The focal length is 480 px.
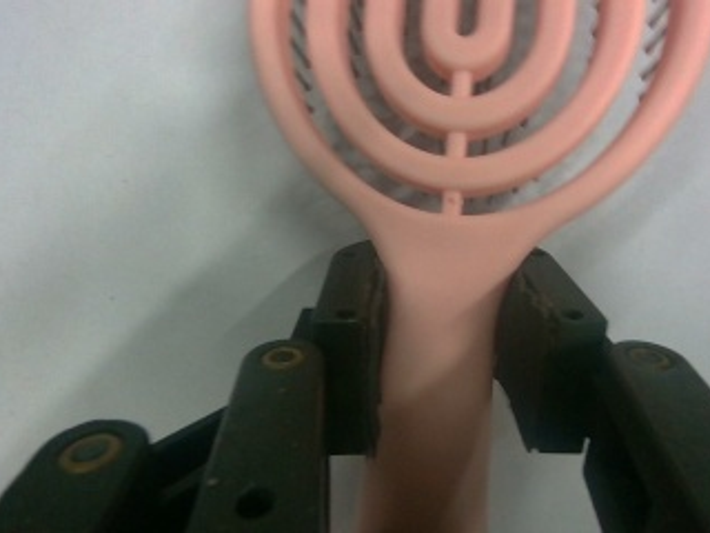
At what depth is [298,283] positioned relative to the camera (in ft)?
0.378

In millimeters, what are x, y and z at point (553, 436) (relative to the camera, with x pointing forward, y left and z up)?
(73, -31, -27)

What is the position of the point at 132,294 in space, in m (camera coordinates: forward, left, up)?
(0.120, 0.053, -0.007)

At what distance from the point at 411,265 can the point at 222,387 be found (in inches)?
2.34

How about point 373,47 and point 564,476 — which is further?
point 564,476

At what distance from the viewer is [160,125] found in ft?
0.391

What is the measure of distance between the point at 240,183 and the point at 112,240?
0.035m

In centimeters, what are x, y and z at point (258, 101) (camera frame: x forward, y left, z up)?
(11.6, 2.3, 3.9)

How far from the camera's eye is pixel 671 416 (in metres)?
0.054

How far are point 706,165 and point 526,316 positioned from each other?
0.218 feet

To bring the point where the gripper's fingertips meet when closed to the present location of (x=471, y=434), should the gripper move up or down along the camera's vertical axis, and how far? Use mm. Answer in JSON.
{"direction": "down", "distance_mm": 23}

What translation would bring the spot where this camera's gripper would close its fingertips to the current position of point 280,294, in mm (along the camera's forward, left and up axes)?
(3, 36, 1)

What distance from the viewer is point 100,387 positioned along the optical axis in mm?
121

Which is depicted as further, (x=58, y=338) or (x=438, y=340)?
(x=58, y=338)

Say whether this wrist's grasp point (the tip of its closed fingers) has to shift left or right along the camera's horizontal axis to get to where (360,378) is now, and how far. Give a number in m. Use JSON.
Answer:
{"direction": "left", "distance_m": 0.018}

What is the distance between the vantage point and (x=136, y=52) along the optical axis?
120mm

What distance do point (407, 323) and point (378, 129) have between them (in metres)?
0.034

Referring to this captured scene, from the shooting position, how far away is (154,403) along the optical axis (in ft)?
0.393

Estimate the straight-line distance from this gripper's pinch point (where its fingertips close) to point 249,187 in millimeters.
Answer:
51

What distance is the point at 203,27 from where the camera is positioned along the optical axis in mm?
118

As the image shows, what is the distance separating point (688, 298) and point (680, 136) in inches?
1.46

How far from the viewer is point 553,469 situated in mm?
108

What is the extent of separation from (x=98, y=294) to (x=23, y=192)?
3.1 centimetres

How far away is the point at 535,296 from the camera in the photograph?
0.252ft
